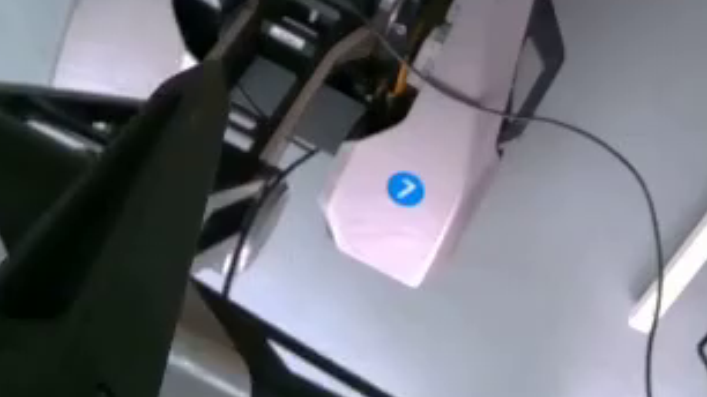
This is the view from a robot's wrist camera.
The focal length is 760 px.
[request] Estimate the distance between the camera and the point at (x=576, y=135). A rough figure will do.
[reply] 41 inches
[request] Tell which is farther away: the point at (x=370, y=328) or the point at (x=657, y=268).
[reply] the point at (x=370, y=328)
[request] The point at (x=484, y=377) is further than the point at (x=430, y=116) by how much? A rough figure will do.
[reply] 14 inches
